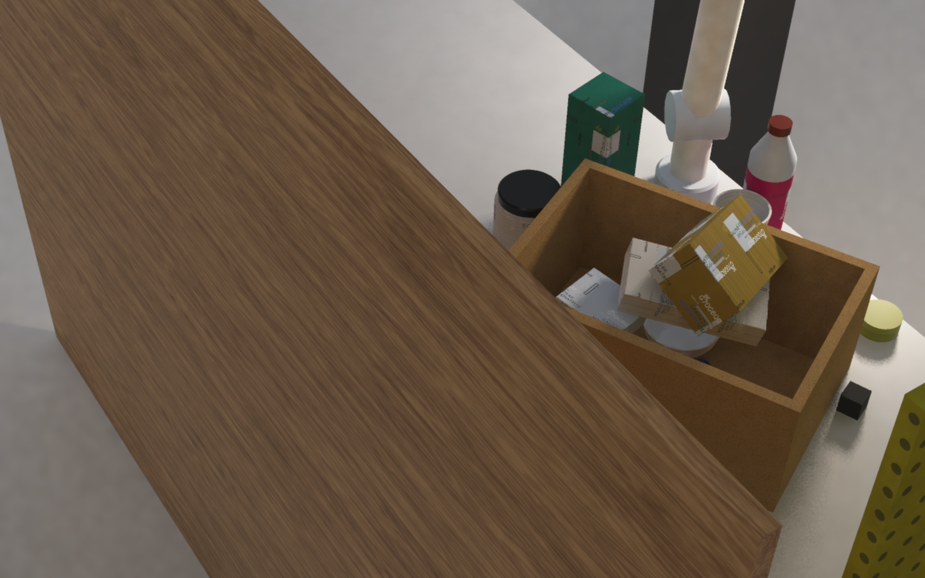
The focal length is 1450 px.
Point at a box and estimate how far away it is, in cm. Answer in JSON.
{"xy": [719, 265], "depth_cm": 160.2}
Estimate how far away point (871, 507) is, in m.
1.101
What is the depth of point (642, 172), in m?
2.053
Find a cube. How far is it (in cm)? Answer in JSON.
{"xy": [853, 400], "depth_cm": 171.1}
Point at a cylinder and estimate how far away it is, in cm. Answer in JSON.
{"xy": [882, 321], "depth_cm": 181.4}
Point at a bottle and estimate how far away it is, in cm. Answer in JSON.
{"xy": [773, 167], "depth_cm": 185.6}
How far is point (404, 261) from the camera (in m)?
1.314
